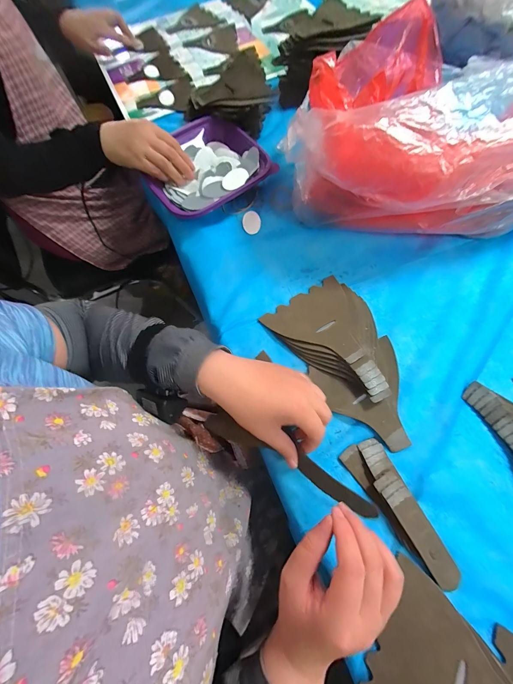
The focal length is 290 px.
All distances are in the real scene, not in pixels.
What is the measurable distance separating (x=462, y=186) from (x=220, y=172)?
13.18 inches

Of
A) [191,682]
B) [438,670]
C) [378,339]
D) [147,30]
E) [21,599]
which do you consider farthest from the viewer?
[147,30]

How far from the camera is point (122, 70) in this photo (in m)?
0.658

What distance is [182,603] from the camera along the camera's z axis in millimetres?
206

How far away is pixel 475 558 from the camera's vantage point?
0.941 ft

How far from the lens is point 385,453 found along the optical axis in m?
0.322

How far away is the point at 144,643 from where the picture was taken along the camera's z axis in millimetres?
178

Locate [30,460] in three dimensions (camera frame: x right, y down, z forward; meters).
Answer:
(-0.146, 0.077, 0.185)

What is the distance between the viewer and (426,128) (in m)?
0.306

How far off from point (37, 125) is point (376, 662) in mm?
961

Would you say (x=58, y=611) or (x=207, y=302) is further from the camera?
(x=207, y=302)

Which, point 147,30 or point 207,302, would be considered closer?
point 207,302

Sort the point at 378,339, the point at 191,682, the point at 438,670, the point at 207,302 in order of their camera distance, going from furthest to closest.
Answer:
the point at 207,302, the point at 378,339, the point at 438,670, the point at 191,682

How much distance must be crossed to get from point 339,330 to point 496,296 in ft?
0.756

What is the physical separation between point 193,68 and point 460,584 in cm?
102.0

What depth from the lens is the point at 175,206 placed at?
448 mm

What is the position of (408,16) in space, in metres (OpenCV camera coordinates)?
(0.187, -0.402, 0.353)

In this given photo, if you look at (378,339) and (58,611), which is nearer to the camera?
(58,611)

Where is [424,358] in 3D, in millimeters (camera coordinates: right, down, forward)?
(214, 21, 364)

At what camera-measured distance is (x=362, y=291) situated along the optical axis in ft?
1.341

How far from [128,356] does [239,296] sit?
169 mm

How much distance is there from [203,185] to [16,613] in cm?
49.3

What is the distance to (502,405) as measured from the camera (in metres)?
0.326
